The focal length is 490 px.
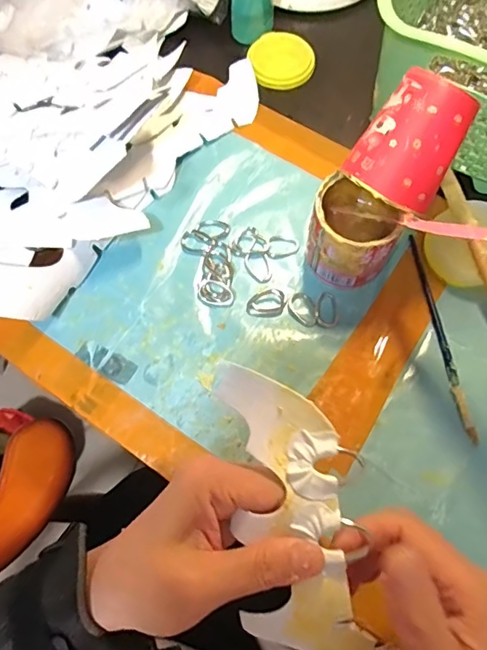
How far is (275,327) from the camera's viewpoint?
0.384 metres

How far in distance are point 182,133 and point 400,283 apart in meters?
0.228

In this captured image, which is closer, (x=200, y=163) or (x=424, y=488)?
(x=424, y=488)

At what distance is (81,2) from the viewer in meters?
0.458

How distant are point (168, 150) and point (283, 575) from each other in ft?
1.126

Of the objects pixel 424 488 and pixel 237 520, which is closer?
pixel 237 520

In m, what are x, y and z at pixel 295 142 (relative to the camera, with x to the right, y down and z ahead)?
(0.047, -0.166, 0.445)

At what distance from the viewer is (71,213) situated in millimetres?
374

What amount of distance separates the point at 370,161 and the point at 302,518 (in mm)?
219

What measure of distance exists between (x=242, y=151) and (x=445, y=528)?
0.341 metres

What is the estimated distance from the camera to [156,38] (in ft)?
1.519

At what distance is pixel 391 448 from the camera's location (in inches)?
13.91

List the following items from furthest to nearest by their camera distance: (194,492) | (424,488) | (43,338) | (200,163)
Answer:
(200,163), (43,338), (424,488), (194,492)

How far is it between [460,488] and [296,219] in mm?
243

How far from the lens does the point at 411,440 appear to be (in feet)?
1.163

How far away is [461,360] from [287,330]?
13.3cm

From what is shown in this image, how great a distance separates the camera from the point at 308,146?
44.5 cm

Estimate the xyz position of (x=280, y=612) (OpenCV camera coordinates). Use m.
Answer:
(0.017, 0.132, 0.225)

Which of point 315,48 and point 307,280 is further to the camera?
point 315,48

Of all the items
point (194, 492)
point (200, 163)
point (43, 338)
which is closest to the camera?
point (194, 492)

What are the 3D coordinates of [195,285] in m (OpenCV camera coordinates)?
(-0.039, -0.032, 0.398)

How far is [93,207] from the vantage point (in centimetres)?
37.8

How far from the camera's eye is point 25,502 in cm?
42.8
